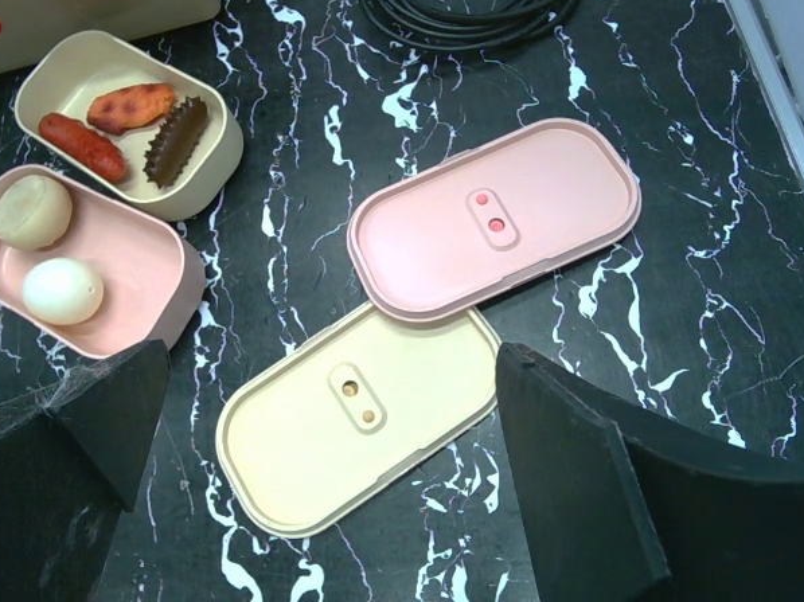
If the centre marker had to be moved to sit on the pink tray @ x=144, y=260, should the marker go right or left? left
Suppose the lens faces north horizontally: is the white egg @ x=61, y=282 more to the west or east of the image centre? west
